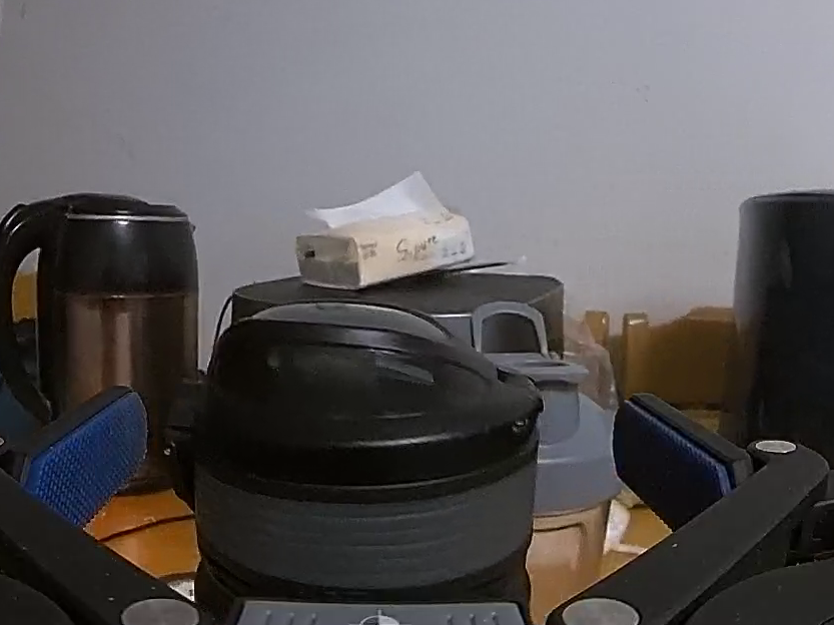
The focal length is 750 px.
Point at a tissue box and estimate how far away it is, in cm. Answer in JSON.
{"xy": [384, 247], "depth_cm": 55.9}
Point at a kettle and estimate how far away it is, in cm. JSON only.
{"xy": [104, 302], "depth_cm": 61.2}
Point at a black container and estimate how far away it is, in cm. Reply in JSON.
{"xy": [364, 453], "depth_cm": 10.2}
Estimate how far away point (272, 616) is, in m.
0.061
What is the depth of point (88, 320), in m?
0.609
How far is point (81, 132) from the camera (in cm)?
122.5
